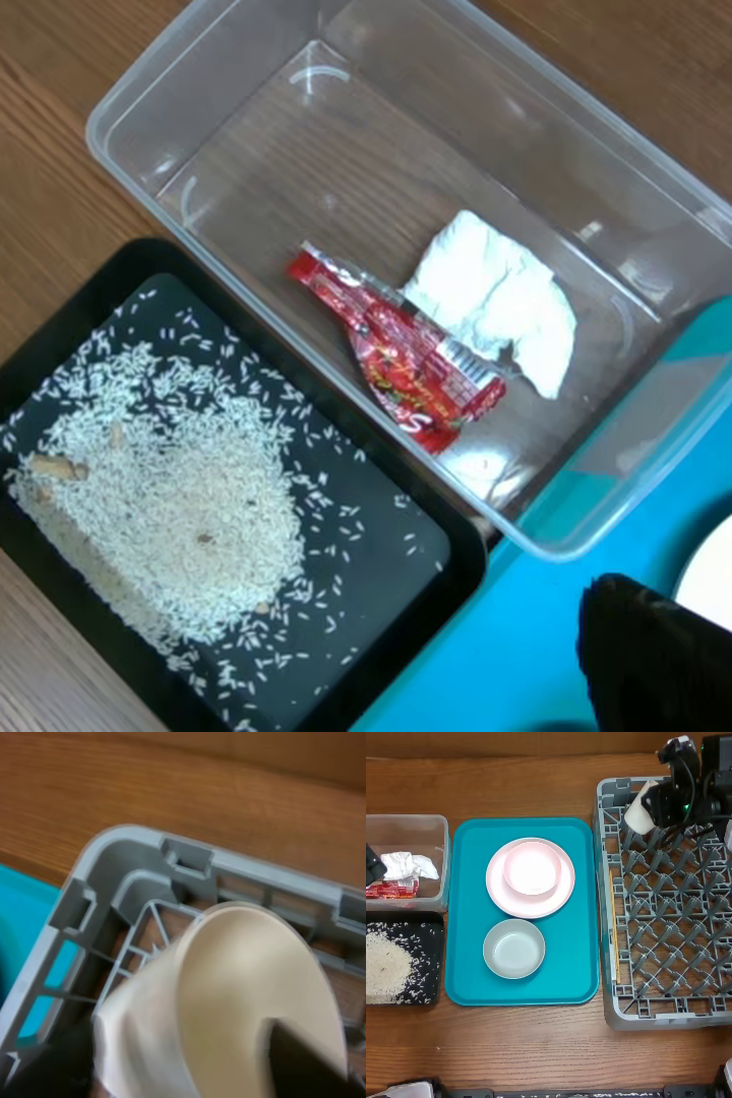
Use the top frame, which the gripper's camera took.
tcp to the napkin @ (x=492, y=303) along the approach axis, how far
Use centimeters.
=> 27.7 cm
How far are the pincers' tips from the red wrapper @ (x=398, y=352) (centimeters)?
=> 28.6 cm
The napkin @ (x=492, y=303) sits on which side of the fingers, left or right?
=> right
